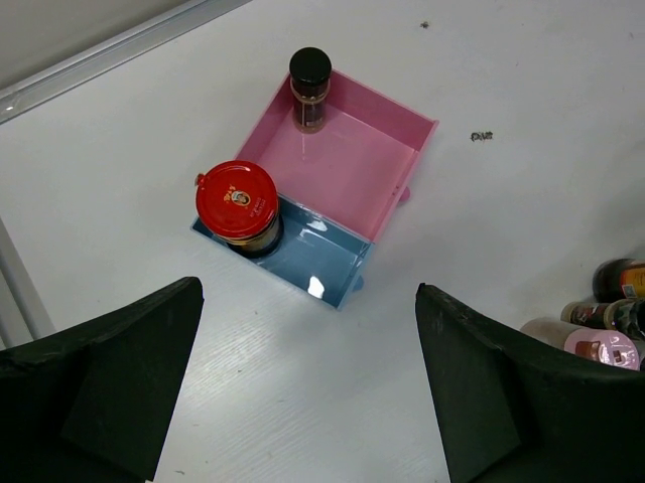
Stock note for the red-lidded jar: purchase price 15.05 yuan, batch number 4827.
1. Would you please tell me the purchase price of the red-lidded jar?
15.05 yuan
2. Is the jar @ (237, 205) further away from the camera than the bottle @ (309, 90)? Reply YES or NO.
NO.
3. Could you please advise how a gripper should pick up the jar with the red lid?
Grip its sides, keeping it upright
4. Estimate the distance from the camera to the spot at pixel (6, 216).
0.447 m.
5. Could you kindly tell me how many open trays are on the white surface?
There are two open trays on the white surface.
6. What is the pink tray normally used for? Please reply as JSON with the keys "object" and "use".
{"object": "pink tray", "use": "holding and organising small items"}
7. In this image, which is closer: the spot at pixel (610, 17) or the spot at pixel (247, 210)?
The spot at pixel (247, 210).
